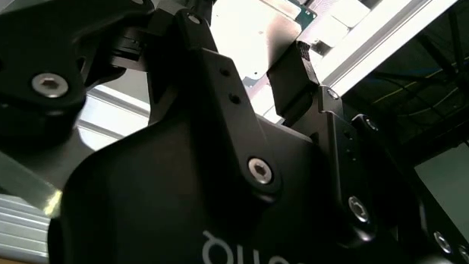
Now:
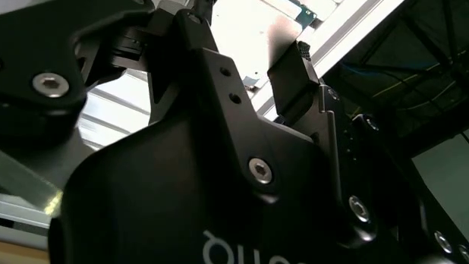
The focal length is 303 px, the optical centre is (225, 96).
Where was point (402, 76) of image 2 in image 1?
[404, 82]
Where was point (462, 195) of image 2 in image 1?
[466, 206]
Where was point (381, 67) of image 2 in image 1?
[383, 74]
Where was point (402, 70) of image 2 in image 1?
[405, 77]
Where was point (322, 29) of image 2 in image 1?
[330, 56]
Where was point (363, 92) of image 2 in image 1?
[364, 98]
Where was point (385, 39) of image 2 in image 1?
hidden
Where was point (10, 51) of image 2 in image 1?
on the gripper
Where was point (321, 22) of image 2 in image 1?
[330, 48]
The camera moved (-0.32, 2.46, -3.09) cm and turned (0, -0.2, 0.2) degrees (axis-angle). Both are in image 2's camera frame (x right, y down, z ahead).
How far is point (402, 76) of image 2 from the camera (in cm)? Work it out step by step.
In image 1: (404, 82)
Lens distortion: small
Without the rotation = (404, 82) rotated by (0, 0.2, -0.2) degrees = (405, 81)
Disparity in y = 81 - 76 = 5 px, too small to triangulate
Estimated depth ≈ 129.6 cm
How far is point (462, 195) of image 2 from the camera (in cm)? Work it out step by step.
In image 1: (466, 206)
Lens distortion: too large to triangulate
Estimated depth ≈ 101.1 cm
